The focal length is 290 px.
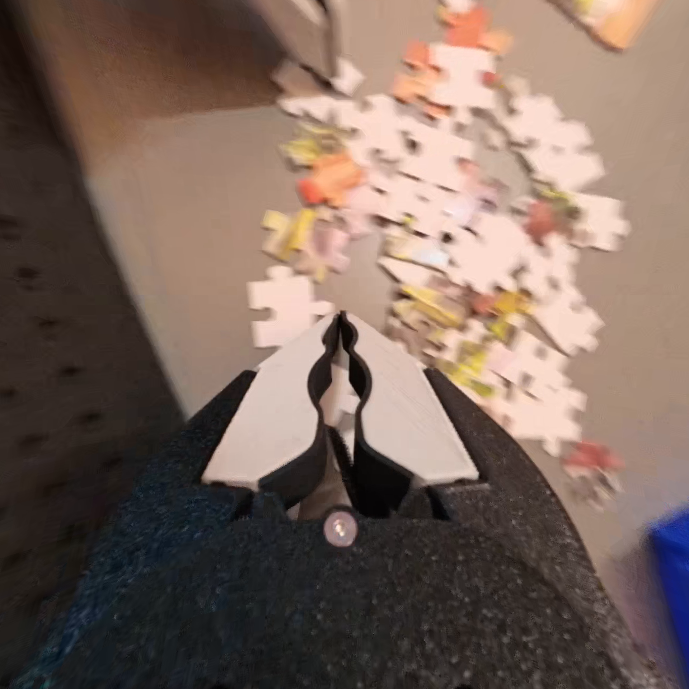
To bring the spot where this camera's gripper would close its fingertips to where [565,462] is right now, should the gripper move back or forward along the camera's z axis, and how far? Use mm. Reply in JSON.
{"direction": "forward", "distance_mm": 33}

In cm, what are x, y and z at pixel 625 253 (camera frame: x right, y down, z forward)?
(18.0, -5.8, 18.5)

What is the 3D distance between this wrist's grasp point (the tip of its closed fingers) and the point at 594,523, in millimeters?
216

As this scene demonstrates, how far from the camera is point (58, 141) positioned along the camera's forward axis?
0.426 ft

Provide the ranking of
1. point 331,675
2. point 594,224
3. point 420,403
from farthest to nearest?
point 594,224
point 420,403
point 331,675

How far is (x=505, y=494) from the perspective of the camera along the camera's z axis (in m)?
0.061

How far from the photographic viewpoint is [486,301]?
0.561ft

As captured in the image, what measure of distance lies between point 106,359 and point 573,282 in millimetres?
256

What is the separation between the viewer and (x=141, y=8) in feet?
0.459

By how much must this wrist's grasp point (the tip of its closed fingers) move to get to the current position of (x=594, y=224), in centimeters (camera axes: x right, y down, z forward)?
(15.7, -5.9, 2.8)

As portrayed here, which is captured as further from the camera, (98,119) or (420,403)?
(98,119)

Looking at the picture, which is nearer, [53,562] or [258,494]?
[258,494]

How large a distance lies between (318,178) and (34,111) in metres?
0.124

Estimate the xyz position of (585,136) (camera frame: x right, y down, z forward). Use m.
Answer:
(0.147, -0.127, 0.176)

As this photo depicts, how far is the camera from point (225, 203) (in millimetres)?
148

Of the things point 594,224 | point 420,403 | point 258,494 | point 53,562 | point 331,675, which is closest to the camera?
point 331,675

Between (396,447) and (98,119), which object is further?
(98,119)

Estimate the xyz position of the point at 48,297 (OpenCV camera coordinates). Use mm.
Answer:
(-124, -20, 121)

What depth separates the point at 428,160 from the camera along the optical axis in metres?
0.162

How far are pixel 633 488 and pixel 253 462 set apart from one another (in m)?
0.260

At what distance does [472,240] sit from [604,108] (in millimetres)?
120

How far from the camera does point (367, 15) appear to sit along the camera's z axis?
0.155m

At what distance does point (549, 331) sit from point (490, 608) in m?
0.179

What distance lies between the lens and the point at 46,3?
134mm

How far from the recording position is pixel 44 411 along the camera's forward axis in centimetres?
12.1

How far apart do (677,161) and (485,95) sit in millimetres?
138

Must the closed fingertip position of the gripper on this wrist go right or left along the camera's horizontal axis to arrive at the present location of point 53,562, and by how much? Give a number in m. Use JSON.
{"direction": "left", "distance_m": 0.122}
